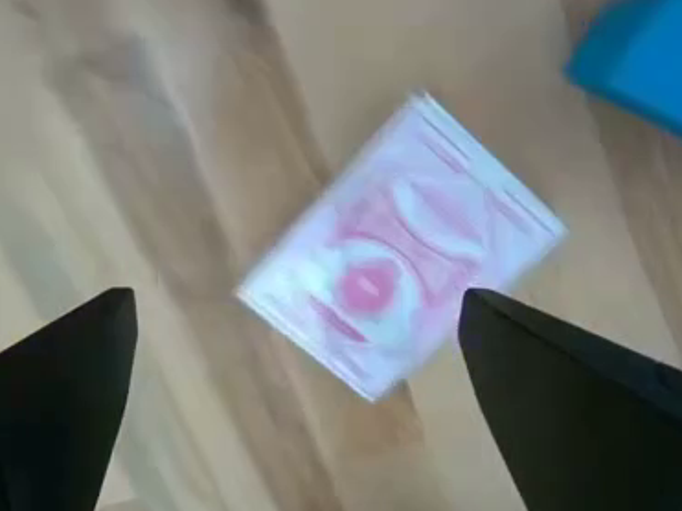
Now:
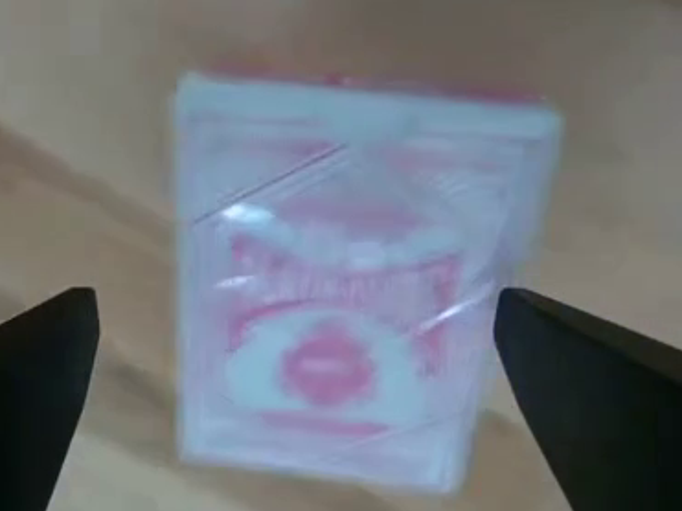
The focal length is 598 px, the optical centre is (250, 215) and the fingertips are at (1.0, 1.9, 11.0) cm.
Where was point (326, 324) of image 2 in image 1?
[386, 263]
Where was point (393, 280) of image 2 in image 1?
[437, 258]
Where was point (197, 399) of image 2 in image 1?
[281, 264]
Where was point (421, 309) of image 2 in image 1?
[438, 282]
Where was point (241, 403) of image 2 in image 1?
[301, 281]
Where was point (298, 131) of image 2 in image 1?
[456, 153]
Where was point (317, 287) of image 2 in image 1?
[400, 240]
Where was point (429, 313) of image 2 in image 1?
[440, 285]
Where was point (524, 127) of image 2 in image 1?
[551, 224]
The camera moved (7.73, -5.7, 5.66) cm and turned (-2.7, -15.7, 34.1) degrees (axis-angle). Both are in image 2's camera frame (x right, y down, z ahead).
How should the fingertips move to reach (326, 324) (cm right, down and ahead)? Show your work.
Match in image 1: (386, 263)
Lens distortion: small
Without the rotation = (386, 263) rotated by (2.7, 15.7, -34.1) degrees = (560, 95)
Disparity in x = 560 - 326 = 234 px
Pixels from centre = 560 - 250 = 310 px
Depth = (focal length · move right - pixels from centre · move ahead) / disparity = (598 · 7.73 - 310 · 5.66) / 234 = (4622.54 - 1754.6) / 234 = 2867.94 / 234 = 12.3 cm
Right of the camera = (x - centre x) · depth / focal length = (326 - 250) · 12.3 / 598 = 1.6 cm
Down from the camera = (y - centre y) · depth / focal length = (324 - 215) · 12.3 / 598 = 2.2 cm
From the fingertips = (right, down, depth) - fingertips = (1.6, 2.2, 12.3) - (1.0, 1.9, 11.0) = (0.6, 0.3, 1.3) cm
Between the fingers? maybe
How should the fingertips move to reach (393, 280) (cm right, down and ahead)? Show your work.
Match in image 1: (437, 258)
Lens distortion: small
Without the rotation = (437, 258) rotated by (2.7, 15.7, -34.1) degrees = (611, 55)
Disparity in y = 55 - 280 = -225 px
Pixels from centre = 55 - 215 = -160 px
Depth = (focal length · move down - pixels from centre · move ahead) / disparity = (598 · (-5.7) - (-160) · 5.66) / (-225) = (-3408.6 - (-905.6)) / (-225) = -2503 / (-225) = 11.1 cm
Right of the camera = (x - centre x) · depth / focal length = (393 - 250) · 11.1 / 598 = 2.7 cm
Down from the camera = (y - centre y) · depth / focal length = (280 - 215) · 11.1 / 598 = 1.2 cm
From the fingertips = (right, down, depth) - fingertips = (2.7, 1.2, 11.1) - (1.0, 1.9, 11.0) = (1.7, -0.7, 0.1) cm
Between the fingers? yes
